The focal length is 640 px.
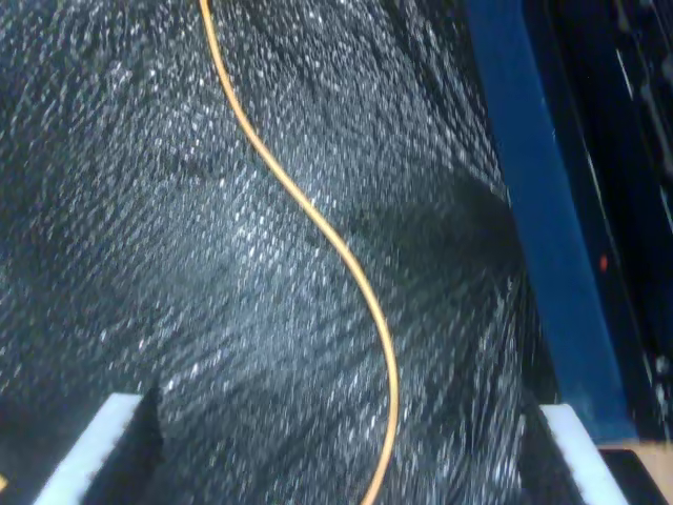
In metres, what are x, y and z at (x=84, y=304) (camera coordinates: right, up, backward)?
(-0.193, -0.040, -0.479)

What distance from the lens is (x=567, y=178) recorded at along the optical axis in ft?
1.781

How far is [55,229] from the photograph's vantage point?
491mm

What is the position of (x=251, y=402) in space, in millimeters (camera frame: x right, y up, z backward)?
(-68, -112, -472)

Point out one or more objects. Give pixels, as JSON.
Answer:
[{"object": "cable", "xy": [347, 258]}]

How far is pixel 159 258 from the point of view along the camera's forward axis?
1.617 ft

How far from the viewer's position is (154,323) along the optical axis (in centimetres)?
48.0

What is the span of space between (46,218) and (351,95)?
262mm

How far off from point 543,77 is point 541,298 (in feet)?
0.646

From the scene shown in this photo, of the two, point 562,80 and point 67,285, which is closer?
point 67,285

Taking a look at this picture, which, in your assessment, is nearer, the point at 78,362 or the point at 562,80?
the point at 78,362

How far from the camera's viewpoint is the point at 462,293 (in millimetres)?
508

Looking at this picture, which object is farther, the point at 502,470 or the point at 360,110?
the point at 360,110

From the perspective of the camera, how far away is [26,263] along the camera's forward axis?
1.584 feet

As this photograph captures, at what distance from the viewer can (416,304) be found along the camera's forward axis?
503 mm

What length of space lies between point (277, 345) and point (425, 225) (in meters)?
0.153

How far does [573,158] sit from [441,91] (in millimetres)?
126

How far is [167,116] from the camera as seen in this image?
524 millimetres
